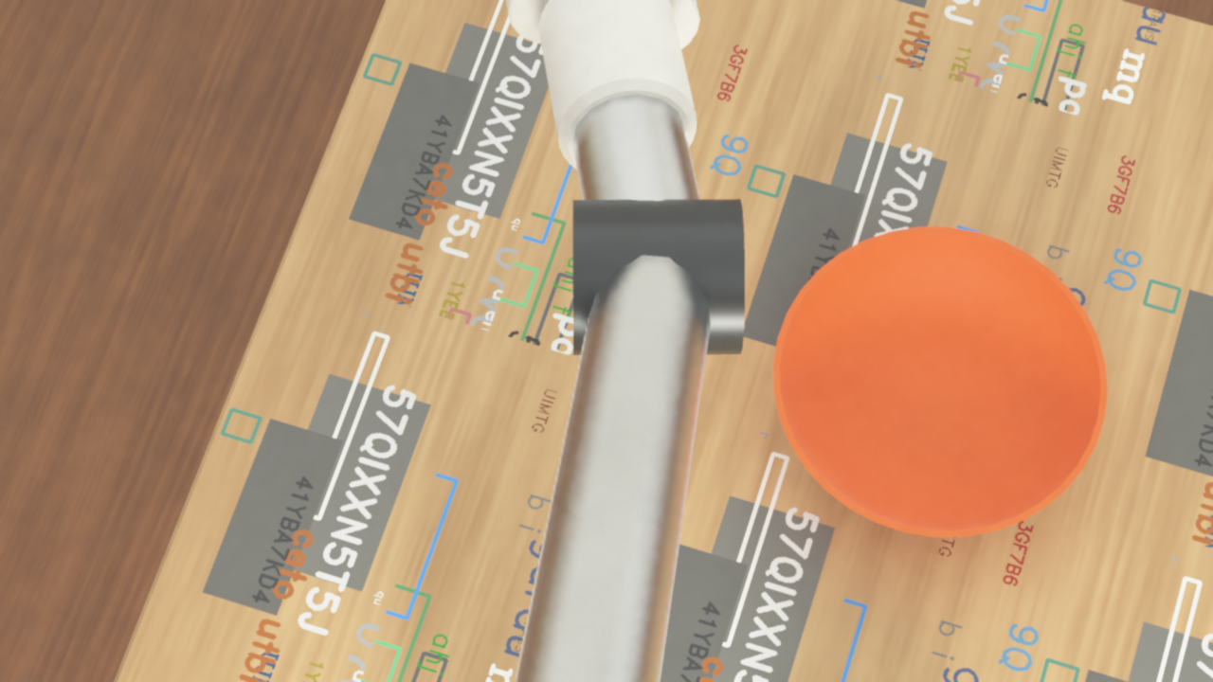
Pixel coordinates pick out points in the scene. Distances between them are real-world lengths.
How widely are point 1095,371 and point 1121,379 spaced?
0.042 m

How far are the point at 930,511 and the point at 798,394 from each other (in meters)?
0.079

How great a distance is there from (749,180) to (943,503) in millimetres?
185

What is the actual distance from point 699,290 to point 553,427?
37.4 centimetres

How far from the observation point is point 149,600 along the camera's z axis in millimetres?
1283

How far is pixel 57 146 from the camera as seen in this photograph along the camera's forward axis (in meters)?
2.115

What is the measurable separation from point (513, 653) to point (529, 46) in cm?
30.3

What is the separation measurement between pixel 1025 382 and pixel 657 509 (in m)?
0.501

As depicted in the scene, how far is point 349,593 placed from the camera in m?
1.284

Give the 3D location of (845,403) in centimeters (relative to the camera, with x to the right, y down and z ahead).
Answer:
(10.9, 2.9, 131.6)

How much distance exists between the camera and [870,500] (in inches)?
50.46

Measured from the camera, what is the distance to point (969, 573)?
4.231 feet

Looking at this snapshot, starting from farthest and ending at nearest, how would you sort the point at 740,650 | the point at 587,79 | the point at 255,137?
the point at 255,137 → the point at 740,650 → the point at 587,79

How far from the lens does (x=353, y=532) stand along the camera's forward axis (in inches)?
50.98

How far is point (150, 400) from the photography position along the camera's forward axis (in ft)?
6.691

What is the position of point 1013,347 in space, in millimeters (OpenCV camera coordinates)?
(187, 3, 1322)

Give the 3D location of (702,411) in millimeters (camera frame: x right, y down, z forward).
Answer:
(44, 32, 1318)

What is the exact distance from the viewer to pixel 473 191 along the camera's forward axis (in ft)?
4.462

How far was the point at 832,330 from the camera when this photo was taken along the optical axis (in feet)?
4.322

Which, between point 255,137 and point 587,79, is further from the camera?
point 255,137

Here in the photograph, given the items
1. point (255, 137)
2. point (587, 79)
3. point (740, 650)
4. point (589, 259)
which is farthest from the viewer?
point (255, 137)

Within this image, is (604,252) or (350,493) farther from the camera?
(350,493)

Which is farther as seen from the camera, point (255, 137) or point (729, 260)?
point (255, 137)
